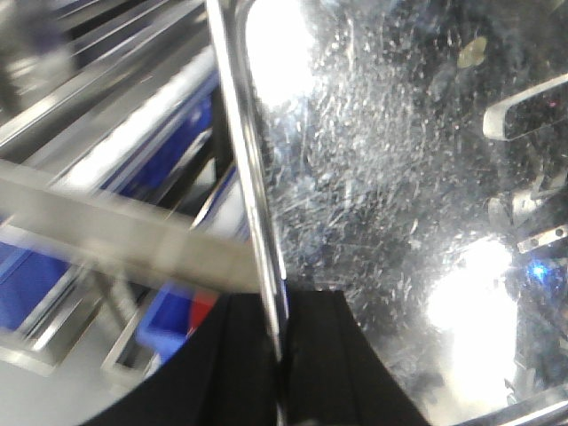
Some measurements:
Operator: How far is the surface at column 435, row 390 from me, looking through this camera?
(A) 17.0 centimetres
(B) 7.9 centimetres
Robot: (A) 17.0 centimetres
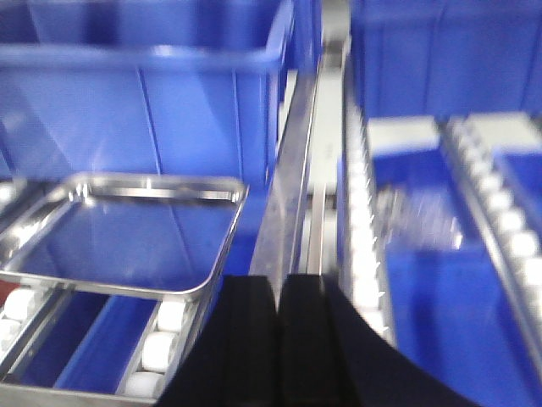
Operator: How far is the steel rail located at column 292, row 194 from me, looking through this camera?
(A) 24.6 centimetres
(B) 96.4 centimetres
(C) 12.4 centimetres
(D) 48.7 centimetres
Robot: (D) 48.7 centimetres
